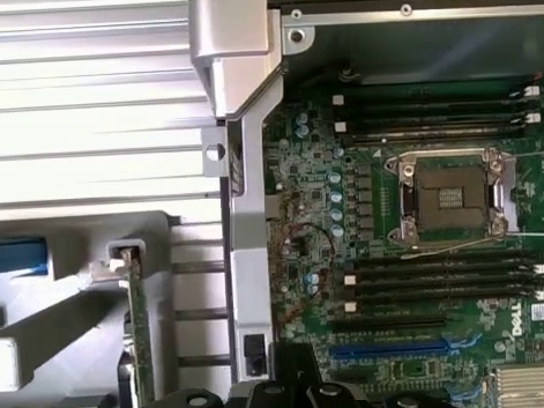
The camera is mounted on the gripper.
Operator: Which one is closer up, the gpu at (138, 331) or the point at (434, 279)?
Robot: The gpu at (138, 331)
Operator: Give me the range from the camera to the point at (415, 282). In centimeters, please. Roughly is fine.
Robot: 36 cm
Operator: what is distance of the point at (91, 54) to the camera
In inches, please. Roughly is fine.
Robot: 15 in
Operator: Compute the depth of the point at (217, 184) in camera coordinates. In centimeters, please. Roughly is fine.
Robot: 37 cm
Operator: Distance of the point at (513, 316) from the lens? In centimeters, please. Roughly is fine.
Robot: 36 cm
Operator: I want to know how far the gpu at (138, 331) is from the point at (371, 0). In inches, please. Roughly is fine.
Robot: 9 in
